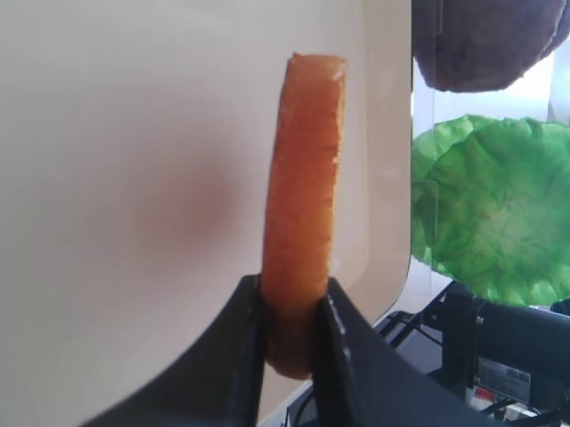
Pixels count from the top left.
Question: Which has more distance from the camera: the spot at (172, 329) or the spot at (81, 394)?
Answer: the spot at (172, 329)

Question: Which has more distance from the camera: the spot at (399, 115) or the spot at (56, 308)?
Answer: the spot at (399, 115)

Question: Which has more distance from the camera: the spot at (234, 369) or the spot at (355, 19)?
Answer: the spot at (355, 19)

